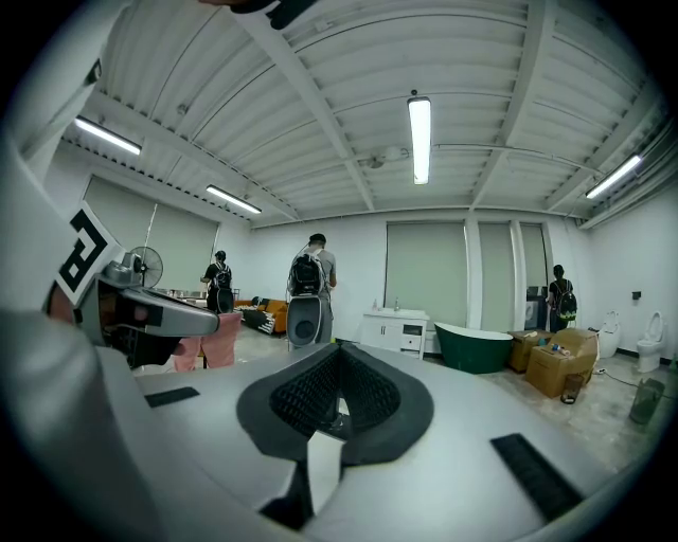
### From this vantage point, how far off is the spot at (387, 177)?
236.9 cm

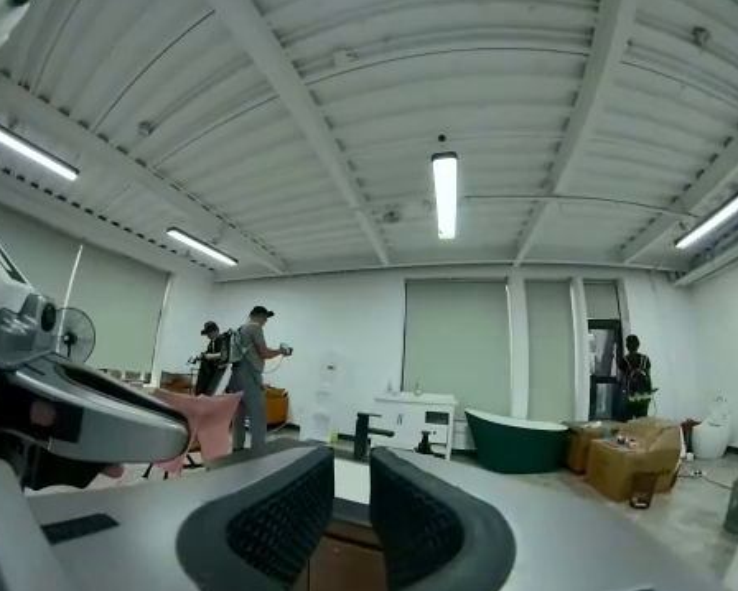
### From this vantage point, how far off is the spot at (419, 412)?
282.5 cm

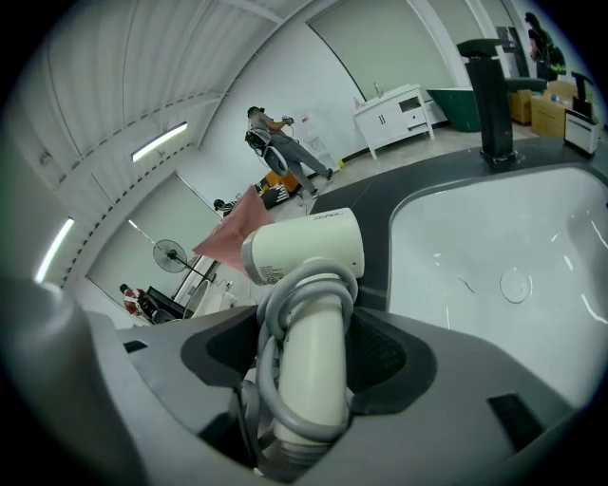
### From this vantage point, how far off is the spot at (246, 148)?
315.8 cm

